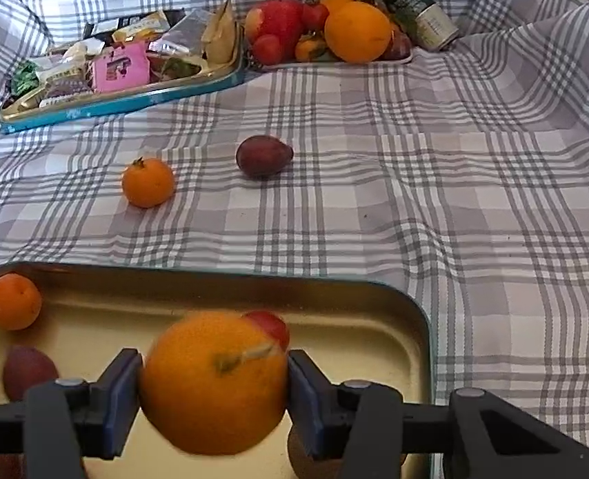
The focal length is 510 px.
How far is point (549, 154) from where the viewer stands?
0.403 metres

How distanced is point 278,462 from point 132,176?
0.252m

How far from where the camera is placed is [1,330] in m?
0.318

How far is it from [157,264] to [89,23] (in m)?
0.498

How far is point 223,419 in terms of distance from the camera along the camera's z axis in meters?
0.107

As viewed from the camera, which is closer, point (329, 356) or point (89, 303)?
point (329, 356)

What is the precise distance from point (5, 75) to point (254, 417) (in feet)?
2.220

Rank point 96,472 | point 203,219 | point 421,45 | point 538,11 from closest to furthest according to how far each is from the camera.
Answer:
point 96,472
point 203,219
point 538,11
point 421,45

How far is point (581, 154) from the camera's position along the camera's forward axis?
385 mm

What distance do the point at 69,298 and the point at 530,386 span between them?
0.309 meters

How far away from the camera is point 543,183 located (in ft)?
1.247

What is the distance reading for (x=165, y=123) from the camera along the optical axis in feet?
1.651

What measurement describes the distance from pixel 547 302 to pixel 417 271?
0.090 meters

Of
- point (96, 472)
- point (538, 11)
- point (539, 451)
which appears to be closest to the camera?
point (539, 451)

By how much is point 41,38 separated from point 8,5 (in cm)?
7.4

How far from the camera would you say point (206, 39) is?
53.6cm

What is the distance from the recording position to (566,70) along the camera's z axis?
39.8 cm

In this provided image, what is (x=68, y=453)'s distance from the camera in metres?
0.065

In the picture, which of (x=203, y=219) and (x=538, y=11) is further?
(x=538, y=11)

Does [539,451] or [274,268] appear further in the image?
[274,268]

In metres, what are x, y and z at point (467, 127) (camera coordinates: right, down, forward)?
(0.161, -0.101, 0.449)

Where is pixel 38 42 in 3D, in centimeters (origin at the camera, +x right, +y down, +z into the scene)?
(-36.7, -29.2, 65.1)

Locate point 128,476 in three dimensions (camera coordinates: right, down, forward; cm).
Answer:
(-8.5, 12.7, 24.5)
